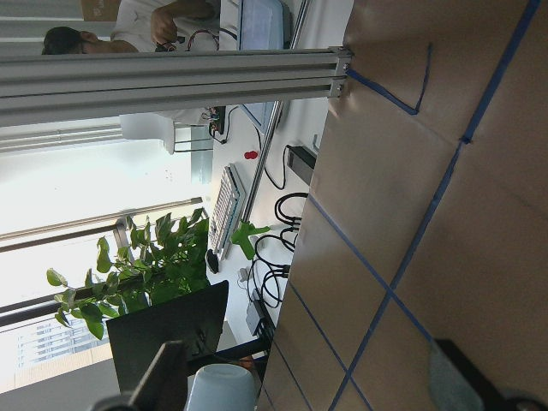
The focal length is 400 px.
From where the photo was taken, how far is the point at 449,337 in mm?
497

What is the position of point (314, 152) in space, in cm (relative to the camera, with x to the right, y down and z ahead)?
(8.1, -11.0, 82.8)

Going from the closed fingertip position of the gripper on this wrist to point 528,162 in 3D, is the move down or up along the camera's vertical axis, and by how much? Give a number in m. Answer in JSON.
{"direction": "up", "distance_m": 0.098}

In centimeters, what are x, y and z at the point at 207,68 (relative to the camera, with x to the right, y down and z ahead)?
(-8.0, -16.0, 46.5)

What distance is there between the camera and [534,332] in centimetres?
39.5

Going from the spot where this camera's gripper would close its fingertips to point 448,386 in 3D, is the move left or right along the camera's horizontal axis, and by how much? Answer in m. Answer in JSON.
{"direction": "right", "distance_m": 0.044}

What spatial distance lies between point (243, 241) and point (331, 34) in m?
0.561

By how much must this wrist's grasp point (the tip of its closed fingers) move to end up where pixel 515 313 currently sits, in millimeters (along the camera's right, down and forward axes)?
(236, 55, 251)

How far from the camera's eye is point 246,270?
1.333 m

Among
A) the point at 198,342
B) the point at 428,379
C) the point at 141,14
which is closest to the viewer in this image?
the point at 428,379

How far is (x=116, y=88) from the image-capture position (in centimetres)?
42.9

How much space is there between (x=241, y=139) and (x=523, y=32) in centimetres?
86.7

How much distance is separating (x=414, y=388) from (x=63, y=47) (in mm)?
1364

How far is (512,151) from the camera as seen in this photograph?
0.381 metres

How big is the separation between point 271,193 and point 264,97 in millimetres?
526

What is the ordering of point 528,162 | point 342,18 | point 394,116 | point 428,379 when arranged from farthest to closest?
point 342,18, point 428,379, point 394,116, point 528,162

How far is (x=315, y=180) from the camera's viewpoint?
703mm

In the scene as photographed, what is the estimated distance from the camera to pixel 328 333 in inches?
30.27

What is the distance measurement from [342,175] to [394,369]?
0.308 meters

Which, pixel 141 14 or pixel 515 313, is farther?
pixel 141 14

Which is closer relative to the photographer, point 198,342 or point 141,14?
point 198,342

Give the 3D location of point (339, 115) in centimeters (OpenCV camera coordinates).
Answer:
(9.7, -13.7, 60.6)

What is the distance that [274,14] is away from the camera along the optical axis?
2.625 feet

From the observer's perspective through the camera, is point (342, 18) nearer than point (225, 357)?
Yes

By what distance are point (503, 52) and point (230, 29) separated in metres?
0.849

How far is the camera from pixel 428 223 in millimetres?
493

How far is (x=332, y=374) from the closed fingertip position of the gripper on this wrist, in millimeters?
692
